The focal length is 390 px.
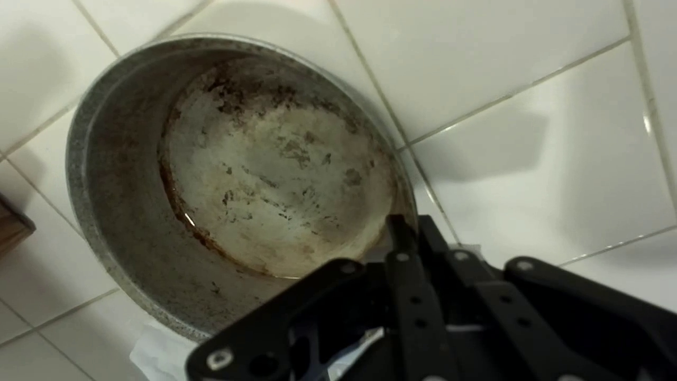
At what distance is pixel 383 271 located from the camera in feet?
0.421

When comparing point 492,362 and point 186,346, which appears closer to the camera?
point 492,362

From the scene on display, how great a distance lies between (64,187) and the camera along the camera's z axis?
24.6 centimetres

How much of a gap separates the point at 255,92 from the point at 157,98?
1.83 inches

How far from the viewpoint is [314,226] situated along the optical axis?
8.87 inches

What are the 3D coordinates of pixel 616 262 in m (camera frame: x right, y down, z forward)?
(0.163, 0.041, 0.230)

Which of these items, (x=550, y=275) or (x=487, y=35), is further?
(x=487, y=35)

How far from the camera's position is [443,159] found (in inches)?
8.32

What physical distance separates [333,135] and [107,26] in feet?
0.420

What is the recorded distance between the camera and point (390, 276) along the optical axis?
0.378ft

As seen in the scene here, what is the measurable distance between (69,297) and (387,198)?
0.257m

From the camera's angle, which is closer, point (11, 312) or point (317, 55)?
point (317, 55)

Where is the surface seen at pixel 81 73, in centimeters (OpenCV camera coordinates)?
(-14.1, -6.5, 21.1)

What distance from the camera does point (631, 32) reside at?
17.5 centimetres

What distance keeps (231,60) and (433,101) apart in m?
0.102

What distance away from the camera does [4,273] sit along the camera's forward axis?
28.9 centimetres

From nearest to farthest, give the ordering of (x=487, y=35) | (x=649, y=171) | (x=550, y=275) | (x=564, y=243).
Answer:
(x=550, y=275), (x=487, y=35), (x=649, y=171), (x=564, y=243)

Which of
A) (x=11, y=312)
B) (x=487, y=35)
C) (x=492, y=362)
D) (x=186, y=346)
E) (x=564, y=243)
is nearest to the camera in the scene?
(x=492, y=362)

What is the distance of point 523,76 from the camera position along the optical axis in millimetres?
188

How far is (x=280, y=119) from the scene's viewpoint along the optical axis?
200mm

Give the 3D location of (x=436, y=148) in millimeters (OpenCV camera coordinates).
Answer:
(51, -24, 209)

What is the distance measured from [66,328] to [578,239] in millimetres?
376

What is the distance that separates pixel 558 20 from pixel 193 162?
195mm
